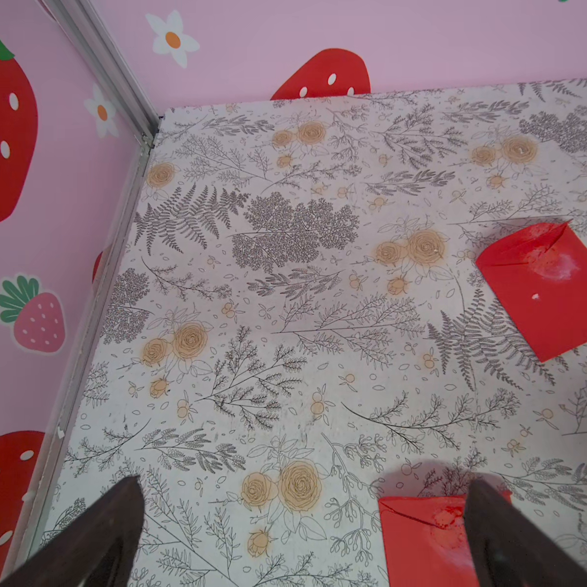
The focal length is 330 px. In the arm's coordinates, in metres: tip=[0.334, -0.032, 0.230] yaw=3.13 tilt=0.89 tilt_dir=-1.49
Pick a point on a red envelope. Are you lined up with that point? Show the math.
Red envelope: at (562, 298)
Where the gripper would land if lowered straight down: (340, 468)
Error right in the image ~ 0.217 m
Error up in the image ~ 0.136 m
Image right, in the arm's axes = (cos(yaw), sin(yaw)) = (cos(3.13), sin(3.13)) = (-1.000, 0.012)
Image up, in the arm's axes = (-sin(yaw), cos(yaw)) = (-0.012, -1.000)
Move = error right * image right + error up * image up = 0.217 * (-1.000, 0.012) + 0.136 * (-0.012, -1.000) = (-0.219, -0.133) m
New position = tip + move = (0.334, -0.032) + (-0.219, -0.133) = (0.115, -0.165) m
Length of the move = sqrt((-0.219)**2 + (-0.133)**2) = 0.256 m
Lined up (within 0.02 m)? 0.256 >= 0.02, so no
